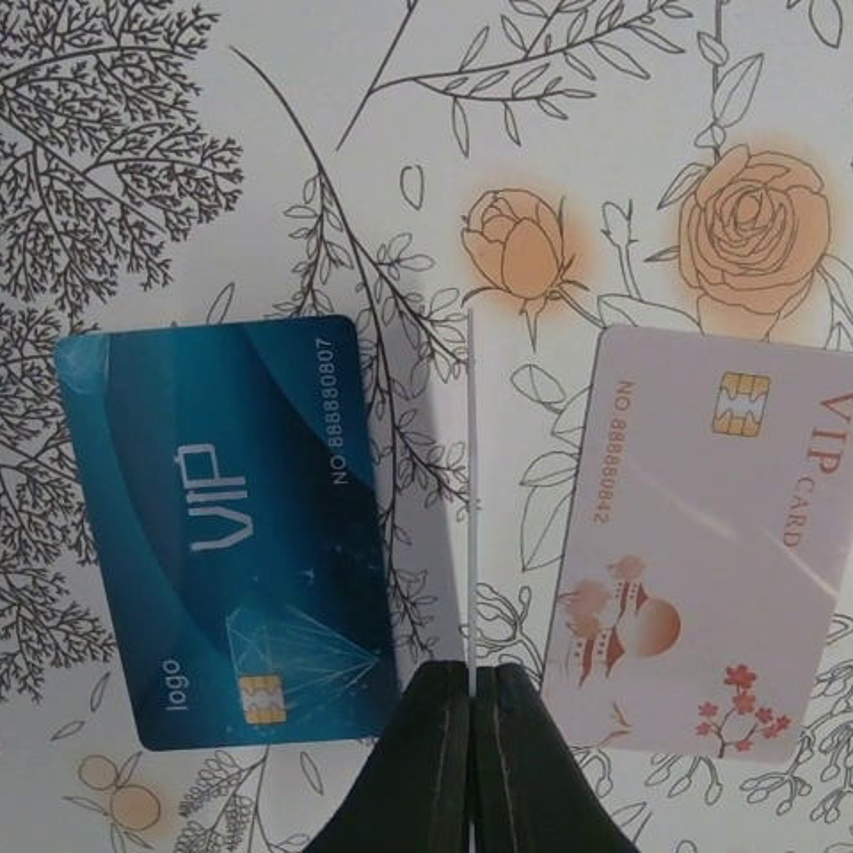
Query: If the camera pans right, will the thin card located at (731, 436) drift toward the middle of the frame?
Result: yes
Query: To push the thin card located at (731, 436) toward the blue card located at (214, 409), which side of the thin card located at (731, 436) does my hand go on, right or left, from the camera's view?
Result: right
